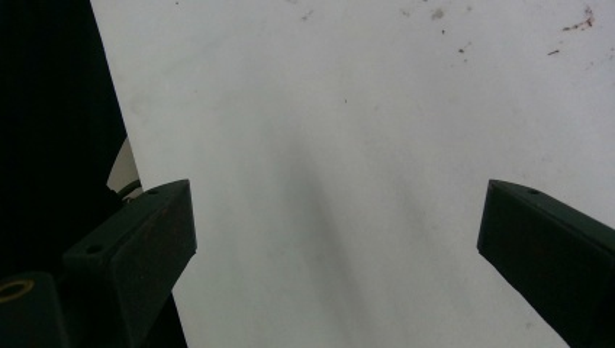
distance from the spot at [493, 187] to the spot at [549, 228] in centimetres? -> 1.9 cm.
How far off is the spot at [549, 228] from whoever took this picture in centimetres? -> 7.1 cm.
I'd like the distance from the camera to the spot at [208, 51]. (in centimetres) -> 18.3 cm.
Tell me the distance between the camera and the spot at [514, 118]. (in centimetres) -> 15.1 cm.
